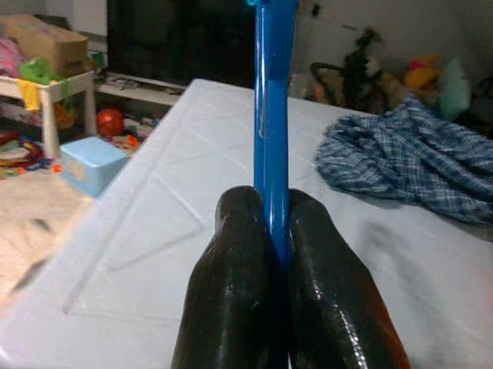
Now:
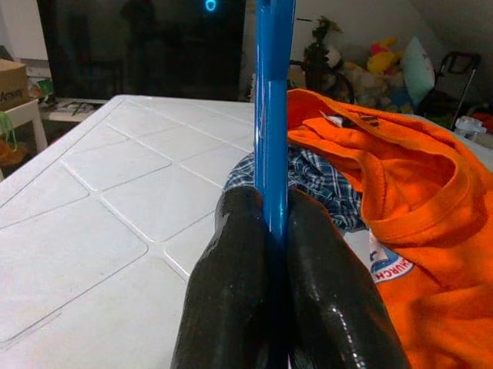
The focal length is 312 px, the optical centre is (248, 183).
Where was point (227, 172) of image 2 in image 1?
[302, 150]
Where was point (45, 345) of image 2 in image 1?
hidden
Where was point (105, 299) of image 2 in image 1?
hidden
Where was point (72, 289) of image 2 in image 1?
hidden
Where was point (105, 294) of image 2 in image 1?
hidden
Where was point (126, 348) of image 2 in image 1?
hidden
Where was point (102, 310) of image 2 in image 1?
hidden
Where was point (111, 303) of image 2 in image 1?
hidden
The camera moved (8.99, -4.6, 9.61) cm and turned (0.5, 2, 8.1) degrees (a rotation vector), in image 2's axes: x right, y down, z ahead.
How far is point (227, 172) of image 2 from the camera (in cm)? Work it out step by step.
Same point in image 1: (302, 150)
Lens distortion: small
With the camera's turn undone = (302, 150) rotated by (-0.5, -2, -8.1) degrees = (286, 146)
Disparity in x = 286 - 227 = 59 px
Pixels from centre = 286 - 248 = 38 px
Depth = (focal length * move right - pixels from centre * move ahead) / disparity = (312 * 8.99 - 38 * 9.61) / 59 = (2804.88 - 365.18) / 59 = 2439.7 / 59 = 41.4 cm
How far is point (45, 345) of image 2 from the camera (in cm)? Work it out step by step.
Same point in image 1: hidden, so can't triangulate
Depth by eye ~ 18.3 cm
